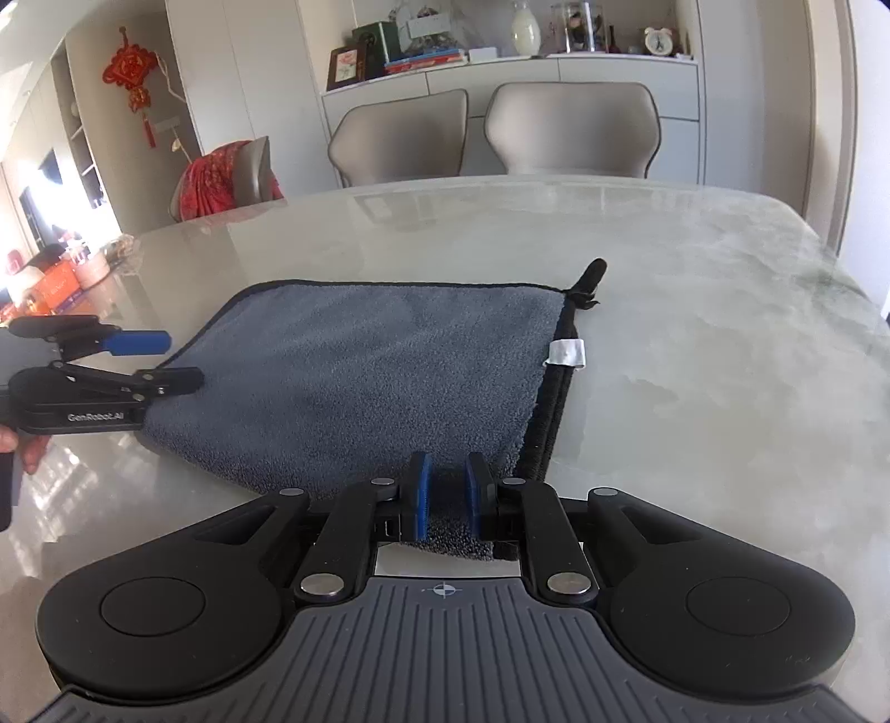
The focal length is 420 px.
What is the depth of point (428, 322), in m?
0.25
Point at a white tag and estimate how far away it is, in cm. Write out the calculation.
Location: (568, 353)
Edge pixels: (549, 349), (585, 354)
Apparent span = √((585 − 549)² + (354 − 349)²) = 36 px
True span ≈ 1.9 cm
Distance from the camera = focal length × true span ÷ apparent span = 420 × 1.9 ÷ 36 = 22.2 cm
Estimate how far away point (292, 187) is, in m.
1.55
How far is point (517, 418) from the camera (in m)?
0.18
